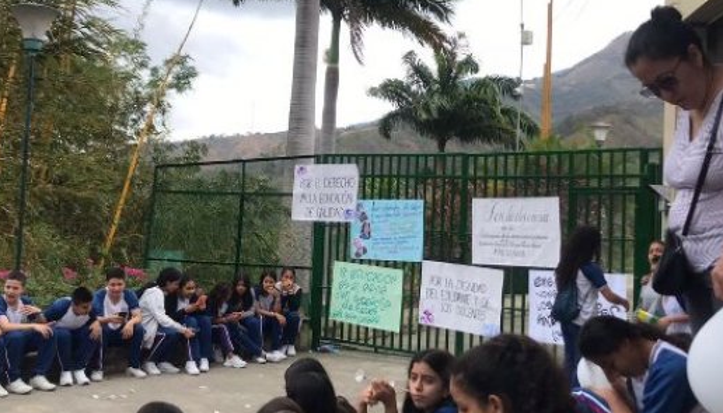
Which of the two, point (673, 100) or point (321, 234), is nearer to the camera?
point (673, 100)

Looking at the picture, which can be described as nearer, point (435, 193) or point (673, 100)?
point (673, 100)

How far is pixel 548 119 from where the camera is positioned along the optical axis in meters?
26.9

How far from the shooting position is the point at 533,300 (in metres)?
7.44

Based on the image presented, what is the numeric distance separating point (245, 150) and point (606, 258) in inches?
2662

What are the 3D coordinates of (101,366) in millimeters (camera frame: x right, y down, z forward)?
(-2496, 1534, 7646)

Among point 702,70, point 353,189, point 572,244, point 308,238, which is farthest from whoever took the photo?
point 308,238

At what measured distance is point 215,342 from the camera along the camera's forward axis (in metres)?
8.75

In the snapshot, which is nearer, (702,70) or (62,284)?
(702,70)

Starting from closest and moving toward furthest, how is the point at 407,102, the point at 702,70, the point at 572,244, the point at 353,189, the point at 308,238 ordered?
the point at 702,70 → the point at 572,244 → the point at 353,189 → the point at 308,238 → the point at 407,102

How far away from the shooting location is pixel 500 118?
106ft

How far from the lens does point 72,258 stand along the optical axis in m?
10.9

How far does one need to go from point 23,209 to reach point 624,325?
6671 millimetres

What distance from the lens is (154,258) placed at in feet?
33.7

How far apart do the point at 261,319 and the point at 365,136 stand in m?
67.1

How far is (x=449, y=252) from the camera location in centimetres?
838

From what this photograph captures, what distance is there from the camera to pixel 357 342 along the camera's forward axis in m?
9.36

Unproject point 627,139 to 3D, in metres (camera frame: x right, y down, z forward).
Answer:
(25.15, -6.39, 77.23)

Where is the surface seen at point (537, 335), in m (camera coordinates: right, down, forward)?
(1.60, 1.17, 7.42)

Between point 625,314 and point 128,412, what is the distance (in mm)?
3962

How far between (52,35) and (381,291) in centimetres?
504

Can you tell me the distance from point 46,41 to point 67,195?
2.52 m

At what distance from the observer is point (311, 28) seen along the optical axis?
14749 mm
